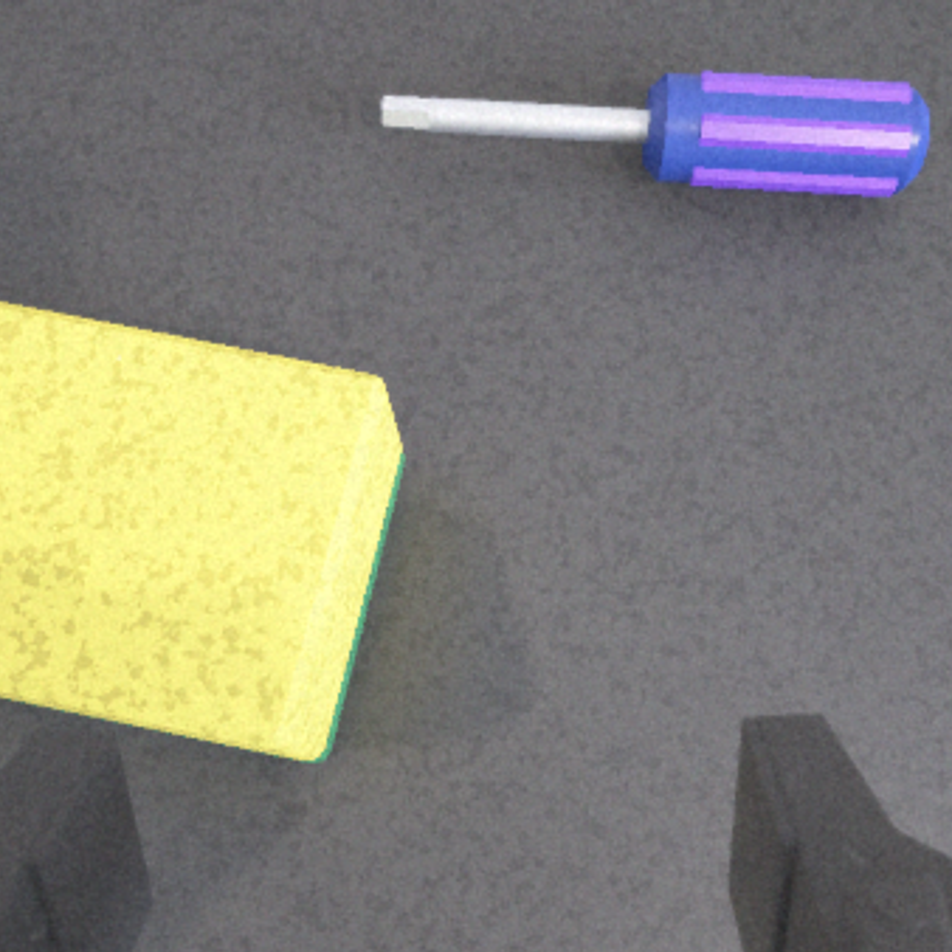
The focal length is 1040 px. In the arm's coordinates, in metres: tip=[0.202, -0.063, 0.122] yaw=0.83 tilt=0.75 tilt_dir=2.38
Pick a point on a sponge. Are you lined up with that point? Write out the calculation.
Sponge: pixel (66, 516)
Going straight down, the gripper lands at: (468, 822)
Gap right in the picture ≈ -0.062 m
Gap up in the picture ≈ 0.047 m
Picture right, in the arm's axes = (cos(yaw), sin(yaw)) = (cos(0.83), sin(0.83)) = (0.675, 0.738)
Picture up, in the arm's axes = (-sin(yaw), cos(yaw)) = (-0.738, 0.675)
Move = gap right × picture right + gap up × picture up = -0.062 × (0.675, 0.738) + 0.047 × (-0.738, 0.675) = (-0.077, -0.014) m
Target = tip + move = (0.202, -0.063) + (-0.077, -0.014) = (0.125, -0.077) m
Distance to move = √((-0.077)² + (-0.014)²) = 0.078 m
Lined up (within 0.02 m)? 0.078 ≥ 0.02, so no
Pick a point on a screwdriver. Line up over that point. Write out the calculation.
Screwdriver: pixel (725, 130)
Going straight down, the gripper lands at: (468, 822)
Gap right in the picture ≈ 0.053 m
Gap up in the picture ≈ 0.132 m
Picture right, in the arm's axes = (cos(yaw), sin(yaw)) = (cos(0.83), sin(0.83)) = (0.675, 0.738)
Picture up, in the arm's axes = (-sin(yaw), cos(yaw)) = (-0.738, 0.675)
Move = gap right × picture right + gap up × picture up = 0.053 × (0.675, 0.738) + 0.132 × (-0.738, 0.675) = (-0.062, 0.128) m
Target = tip + move = (0.202, -0.063) + (-0.062, 0.128) = (0.140, 0.065) m
Distance to move = √((-0.062)² + 0.128²) = 0.142 m
Lined up to begin with (within 0.02 m)? 0.142 ≥ 0.02, so no
